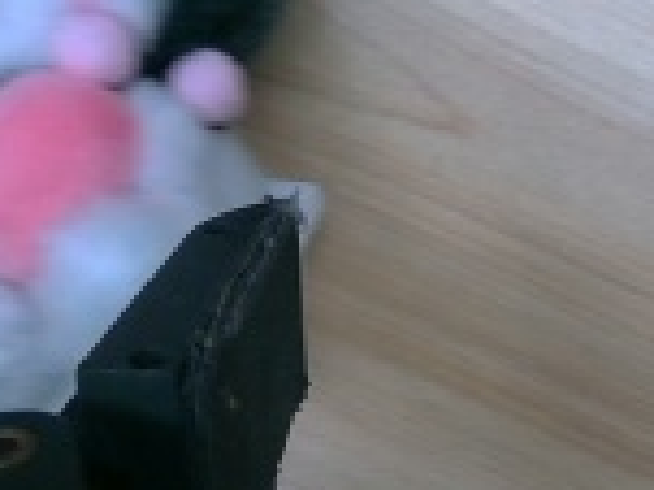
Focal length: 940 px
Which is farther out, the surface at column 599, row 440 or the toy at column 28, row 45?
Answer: The surface at column 599, row 440.
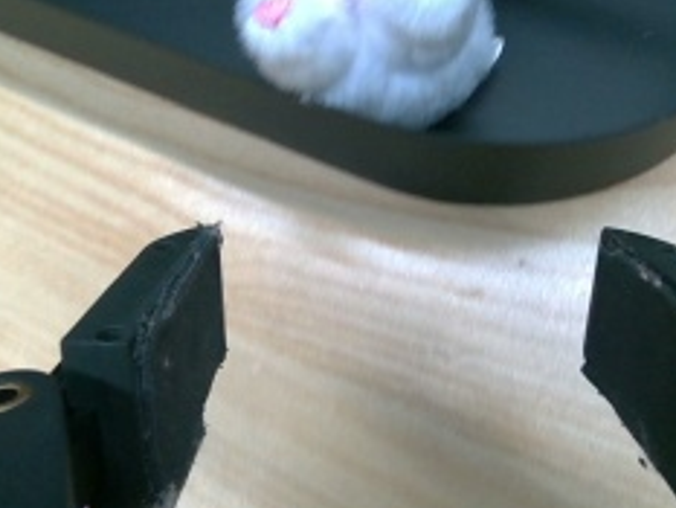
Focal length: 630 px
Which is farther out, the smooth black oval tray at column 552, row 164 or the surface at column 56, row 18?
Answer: The surface at column 56, row 18.
